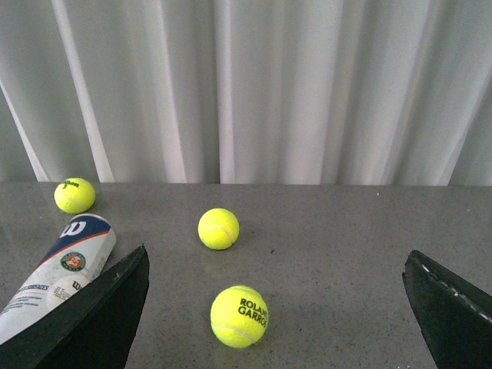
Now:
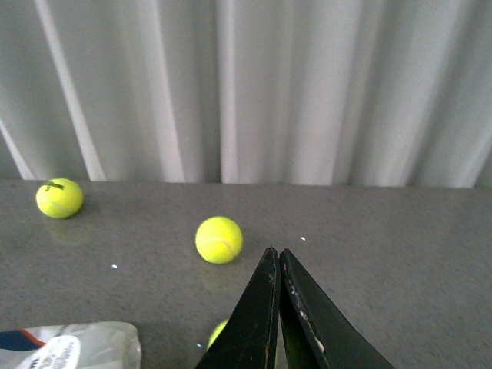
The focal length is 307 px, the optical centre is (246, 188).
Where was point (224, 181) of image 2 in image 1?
[222, 182]
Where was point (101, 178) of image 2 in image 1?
[110, 180]
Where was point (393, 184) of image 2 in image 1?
[376, 183]
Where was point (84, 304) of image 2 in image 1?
hidden
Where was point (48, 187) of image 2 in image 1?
[65, 185]
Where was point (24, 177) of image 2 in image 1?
[39, 180]
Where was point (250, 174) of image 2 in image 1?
[247, 174]
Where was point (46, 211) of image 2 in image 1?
[63, 207]
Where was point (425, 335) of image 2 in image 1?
[397, 305]
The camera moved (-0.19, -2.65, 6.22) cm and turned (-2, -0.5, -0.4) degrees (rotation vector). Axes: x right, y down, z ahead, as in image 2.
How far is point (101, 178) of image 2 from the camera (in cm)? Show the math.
In image 1: (110, 180)
Lens distortion: small
Corrected for the turn = (110, 180) rotated by (2, 0.5, 0.4) degrees = (113, 168)
Parallax in x = 113 - 101 = 12 px
Pixels from centre = 113 - 246 = -133 px
Depth = (focal length × move right - pixels from centre × move ahead) / parallax = (307 × (-0.19) - (-133) × 6.22) / 12 = (-58.33 - (-827.26)) / 12 = 768.93 / 12 = 64.1 cm
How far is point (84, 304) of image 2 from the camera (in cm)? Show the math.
In image 1: hidden, so can't triangulate
Depth ≈ 39.3 cm
